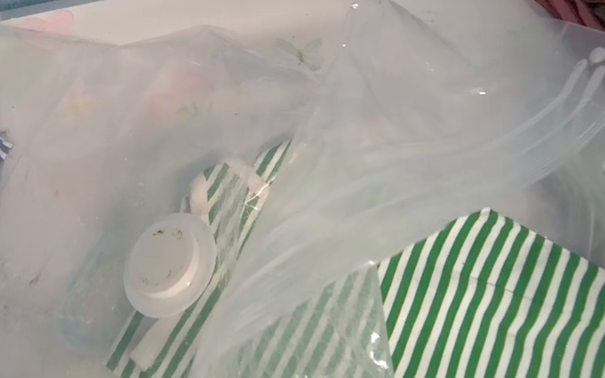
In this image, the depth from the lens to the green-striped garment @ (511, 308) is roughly 0.274 m.
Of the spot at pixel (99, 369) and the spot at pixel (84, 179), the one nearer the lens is the spot at pixel (99, 369).
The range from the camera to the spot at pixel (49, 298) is 0.240 m.
